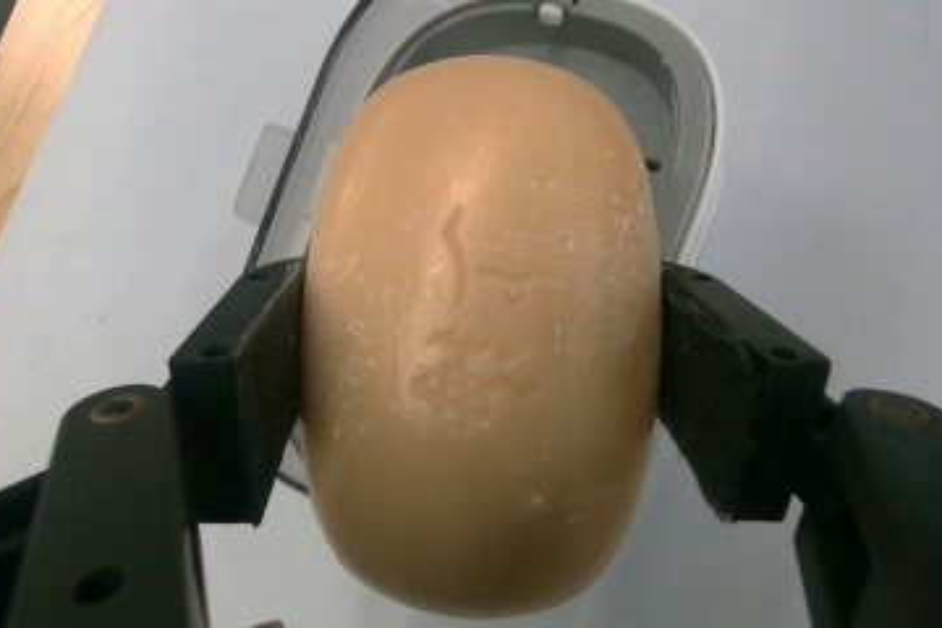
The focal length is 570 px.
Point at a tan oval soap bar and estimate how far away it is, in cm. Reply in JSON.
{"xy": [480, 317], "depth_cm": 7.9}
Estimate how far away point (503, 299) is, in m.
0.080
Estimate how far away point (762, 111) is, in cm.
15.8
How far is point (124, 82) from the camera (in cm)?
20.0
